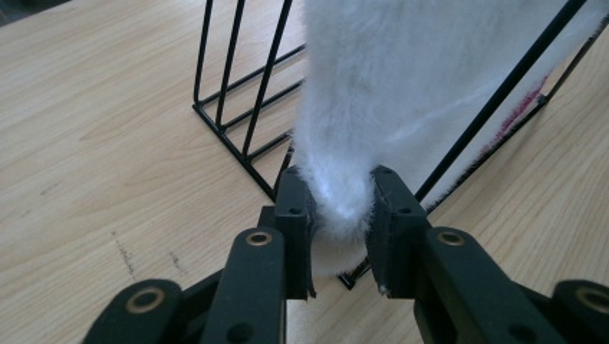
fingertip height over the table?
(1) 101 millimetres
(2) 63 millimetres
(2) 63 millimetres
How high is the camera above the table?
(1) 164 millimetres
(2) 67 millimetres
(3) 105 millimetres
(1) 164 millimetres
